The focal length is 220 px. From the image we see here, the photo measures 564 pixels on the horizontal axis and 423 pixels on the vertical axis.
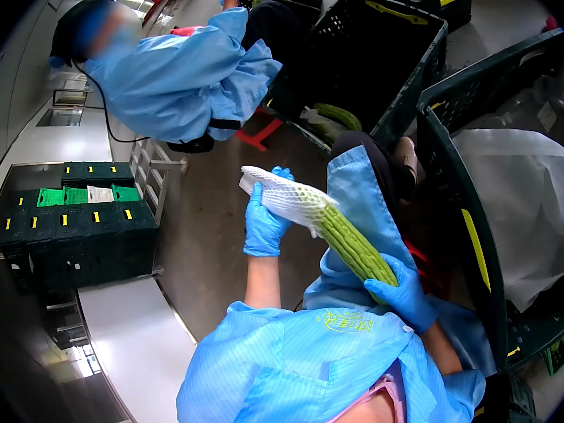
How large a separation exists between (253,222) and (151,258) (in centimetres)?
181.3

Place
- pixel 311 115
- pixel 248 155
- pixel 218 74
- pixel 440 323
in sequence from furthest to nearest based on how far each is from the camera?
1. pixel 248 155
2. pixel 311 115
3. pixel 218 74
4. pixel 440 323

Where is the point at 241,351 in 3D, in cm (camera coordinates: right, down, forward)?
(-4.4, 14.7, 19.2)

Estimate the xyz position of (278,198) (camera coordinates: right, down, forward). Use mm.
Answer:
(-7, -24, 410)

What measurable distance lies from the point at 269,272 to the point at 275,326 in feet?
0.59

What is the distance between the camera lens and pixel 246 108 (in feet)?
2.17

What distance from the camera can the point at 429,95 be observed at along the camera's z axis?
16.9cm

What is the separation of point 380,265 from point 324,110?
26.80 inches

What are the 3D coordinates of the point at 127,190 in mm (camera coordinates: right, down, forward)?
(-1628, -221, 1855)

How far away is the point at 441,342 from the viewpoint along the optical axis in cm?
25.0

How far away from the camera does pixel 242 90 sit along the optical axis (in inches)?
23.77

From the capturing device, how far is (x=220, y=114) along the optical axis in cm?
61.2

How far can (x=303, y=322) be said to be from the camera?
244 mm

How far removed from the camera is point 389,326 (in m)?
0.24

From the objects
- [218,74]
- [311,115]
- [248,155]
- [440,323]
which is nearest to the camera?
[440,323]

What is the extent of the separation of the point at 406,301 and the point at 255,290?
0.27 metres

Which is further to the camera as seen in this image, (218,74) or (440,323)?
(218,74)

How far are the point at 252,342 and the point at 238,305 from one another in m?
0.21

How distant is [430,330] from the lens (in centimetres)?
26.2

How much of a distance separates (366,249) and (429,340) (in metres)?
0.21

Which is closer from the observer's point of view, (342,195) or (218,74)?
(342,195)

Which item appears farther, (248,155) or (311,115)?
(248,155)

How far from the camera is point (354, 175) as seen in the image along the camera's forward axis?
1.168 ft
